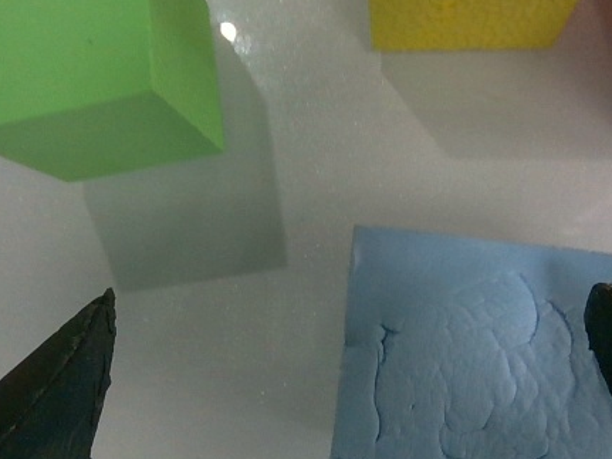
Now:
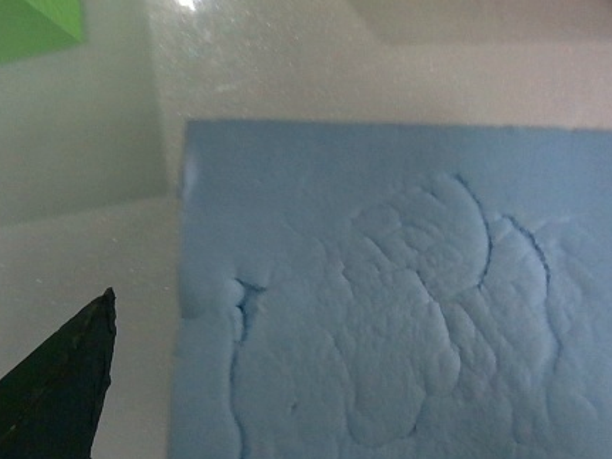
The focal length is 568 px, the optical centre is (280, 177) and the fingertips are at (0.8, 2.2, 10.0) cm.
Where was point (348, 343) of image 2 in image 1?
[447, 370]
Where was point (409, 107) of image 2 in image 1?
[471, 206]
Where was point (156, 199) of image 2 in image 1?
[279, 270]
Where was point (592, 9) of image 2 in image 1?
[607, 135]
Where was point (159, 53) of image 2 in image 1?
[280, 161]
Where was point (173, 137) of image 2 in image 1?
[292, 224]
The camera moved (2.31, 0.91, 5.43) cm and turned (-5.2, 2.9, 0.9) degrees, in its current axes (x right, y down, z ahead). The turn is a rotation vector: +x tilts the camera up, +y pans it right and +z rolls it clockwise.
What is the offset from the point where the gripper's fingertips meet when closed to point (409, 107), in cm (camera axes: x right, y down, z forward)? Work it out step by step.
In image 1: (471, 206)
Lens distortion: small
With the camera's turn undone = (471, 206) rotated by (5.2, -2.9, -0.9) degrees = (439, 152)
Shift in y = 152 − 107 = 45 px
Pixels from centre = 152 − 177 = -25 px
Depth = (focal length × move down − pixels from centre × move ahead) / shift = (568 × 0.91 − (-25) × 5.43) / 45 = (516.88 − (-135.75)) / 45 = 652.63 / 45 = 14.5 cm
Right of the camera = (x − centre x) × depth / focal length = (409 − 280) × 14.5 / 568 = 3.3 cm
Down from the camera = (y − centre y) × depth / focal length = (107 − 177) × 14.5 / 568 = -1.8 cm
From the fingertips = (right, down, depth) − fingertips = (3.3, -1.8, 14.5) − (0.8, 2.2, 10.0) = (2.5, -4.0, 4.5) cm
Would the fingertips close on that exact spot? no
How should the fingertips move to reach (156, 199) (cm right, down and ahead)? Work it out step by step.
In image 1: (279, 270)
Lens distortion: small
With the camera's turn undone = (279, 270) rotated by (5.2, -2.9, -0.9) degrees = (251, 218)
Shift in x = 251 − 156 = 95 px
Pixels from centre = 251 − 280 = -29 px
Depth = (focal length × move right − pixels from centre × move ahead) / shift = (568 × 2.31 − (-29) × 5.43) / 95 = (1312.08 − (-157.47)) / 95 = 1469.55 / 95 = 15.5 cm
Right of the camera = (x − centre x) × depth / focal length = (156 − 280) × 15.5 / 568 = -3.4 cm
Down from the camera = (y − centre y) × depth / focal length = (199 − 177) × 15.5 / 568 = 0.6 cm
From the fingertips = (right, down, depth) − fingertips = (-3.4, 0.6, 15.5) − (0.8, 2.2, 10.0) = (-4.2, -1.6, 5.5) cm
Would the fingertips close on that exact spot? no
